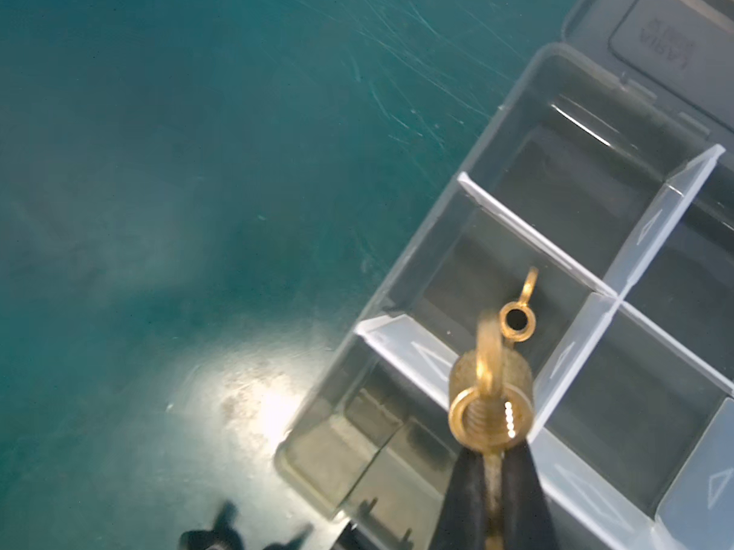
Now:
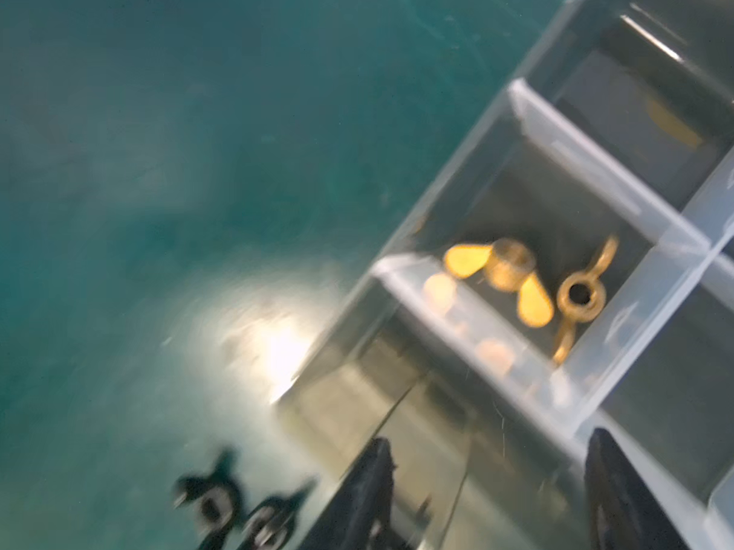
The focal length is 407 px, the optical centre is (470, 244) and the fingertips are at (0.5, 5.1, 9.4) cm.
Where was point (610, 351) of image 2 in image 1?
[551, 384]
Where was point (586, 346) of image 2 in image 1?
[541, 380]
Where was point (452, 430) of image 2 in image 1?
[432, 468]
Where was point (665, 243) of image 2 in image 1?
[595, 291]
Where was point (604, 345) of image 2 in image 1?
[549, 379]
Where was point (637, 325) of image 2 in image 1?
[569, 361]
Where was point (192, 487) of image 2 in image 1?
[193, 544]
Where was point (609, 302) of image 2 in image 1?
[559, 339]
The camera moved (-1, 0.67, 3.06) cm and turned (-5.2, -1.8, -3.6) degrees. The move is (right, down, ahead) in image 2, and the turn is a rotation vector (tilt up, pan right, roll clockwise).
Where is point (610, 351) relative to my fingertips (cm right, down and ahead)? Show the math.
In image 1: (551, 384)
Lens distortion: small
Corrected for the turn = (551, 384) rotated by (5.2, 1.8, 3.6) degrees = (554, 350)
Parallax in x = 554 - 610 = -56 px
Pixels from centre = 554 - 470 = 84 px
Depth = (focal length * move right - pixels from centre * move ahead) / parallax = (407 * (-1) - 84 * 3.06) / (-56) = (-407 - 257.04) / (-56) = -664.04 / (-56) = 11.9 cm
Right of the camera ~ 4.1 cm
Down from the camera ~ 2.9 cm
From the fingertips = (right, down, depth) - fingertips = (4.1, 2.9, 11.9) - (0.5, 5.1, 9.4) = (3.6, -2.2, 2.5) cm
Would the fingertips close on that exact spot? no
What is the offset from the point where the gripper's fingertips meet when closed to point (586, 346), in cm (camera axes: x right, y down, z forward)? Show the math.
In image 1: (541, 380)
Lens distortion: small
Corrected for the turn = (541, 380) rotated by (5.2, 1.8, 3.6) degrees = (545, 345)
Parallax in x = 545 - 586 = -41 px
Pixels from centre = 545 - 470 = 75 px
Depth = (focal length * move right - pixels from centre * move ahead) / parallax = (407 * (-1) - 75 * 3.06) / (-41) = (-407 - 229.5) / (-41) = -636.5 / (-41) = 15.5 cm
Right of the camera ~ 4.4 cm
Down from the camera ~ 3.7 cm
From the fingertips = (right, down, depth) - fingertips = (4.4, 3.7, 15.5) - (0.5, 5.1, 9.4) = (3.9, -1.4, 6.1) cm
Would the fingertips close on that exact spot? no
